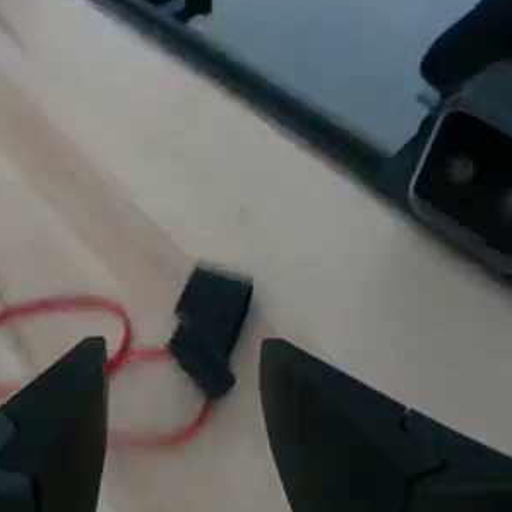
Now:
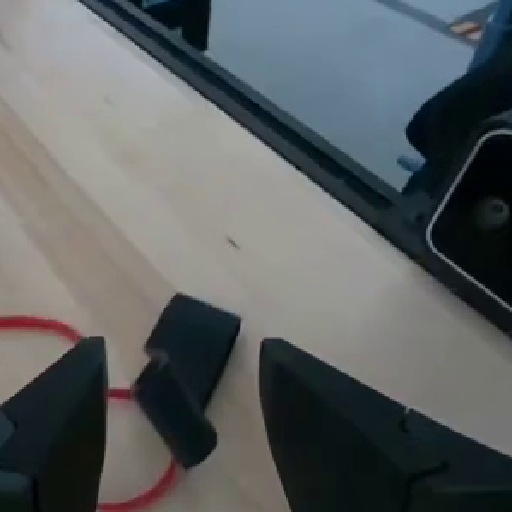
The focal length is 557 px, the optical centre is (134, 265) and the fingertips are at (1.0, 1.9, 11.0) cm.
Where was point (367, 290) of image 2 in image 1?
[364, 244]
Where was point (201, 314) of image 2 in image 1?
[217, 284]
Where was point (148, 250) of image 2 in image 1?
[170, 228]
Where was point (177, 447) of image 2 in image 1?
[209, 391]
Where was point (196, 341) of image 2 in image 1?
[213, 308]
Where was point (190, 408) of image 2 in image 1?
[214, 358]
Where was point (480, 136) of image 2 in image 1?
[442, 108]
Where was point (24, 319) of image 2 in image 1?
[71, 297]
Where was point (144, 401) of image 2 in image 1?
[178, 356]
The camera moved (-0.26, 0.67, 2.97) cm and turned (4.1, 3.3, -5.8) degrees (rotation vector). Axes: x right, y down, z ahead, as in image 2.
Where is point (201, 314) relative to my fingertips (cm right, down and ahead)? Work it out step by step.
Same point in image 1: (217, 284)
Lens distortion: small
With the camera's turn undone = (217, 284) rotated by (-4.1, -3.3, 5.8) degrees = (181, 330)
Disparity in x = 181 - 201 = -20 px
Pixels from centre = 181 - 134 = 47 px
Depth = (focal length * move right - pixels from centre * move ahead) / disparity = (557 * (-0.26) - 47 * 2.97) / (-20) = (-144.82 - 139.59) / (-20) = -284.41 / (-20) = 14.2 cm
Right of the camera = (x - centre x) * depth / focal length = (201 - 134) * 14.2 / 557 = 1.7 cm
Down from the camera = (y - centre y) * depth / focal length = (314 - 265) * 14.2 / 557 = 1.2 cm
Offset = (right, down, depth) - fingertips = (1.7, 1.2, 14.2) - (1.0, 1.9, 11.0) = (0.7, -0.7, 3.2) cm
Would the fingertips close on that exact spot? no
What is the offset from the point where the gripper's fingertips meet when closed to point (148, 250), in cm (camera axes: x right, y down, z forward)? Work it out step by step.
Same point in image 1: (170, 228)
Lens distortion: small
With the camera's turn undone = (170, 228) rotated by (-4.1, -3.3, 5.8) degrees = (139, 270)
Disparity in y = 270 - 250 = 20 px
Pixels from centre = 270 - 265 = 5 px
Depth = (focal length * move down - pixels from centre * move ahead) / disparity = (557 * 0.67 - 5 * 2.97) / 20 = (373.19 - 14.85) / 20 = 358.34 / 20 = 17.9 cm
Right of the camera = (x - centre x) * depth / focal length = (148 - 134) * 17.9 / 557 = 0.4 cm
Down from the camera = (y - centre y) * depth / focal length = (250 - 265) * 17.9 / 557 = -0.5 cm
Offset = (right, down, depth) - fingertips = (0.4, -0.5, 17.9) - (1.0, 1.9, 11.0) = (-0.6, -2.4, 6.9) cm
Would the fingertips close on that exact spot? no
